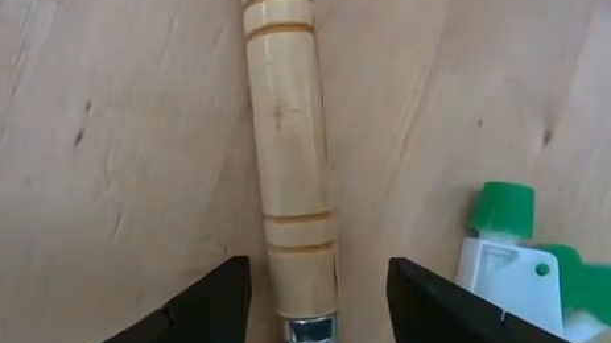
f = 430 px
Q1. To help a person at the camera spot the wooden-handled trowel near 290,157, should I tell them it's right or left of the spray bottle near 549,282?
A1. left

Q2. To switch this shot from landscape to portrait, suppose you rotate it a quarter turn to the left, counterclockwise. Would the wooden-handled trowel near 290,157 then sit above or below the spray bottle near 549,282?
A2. below

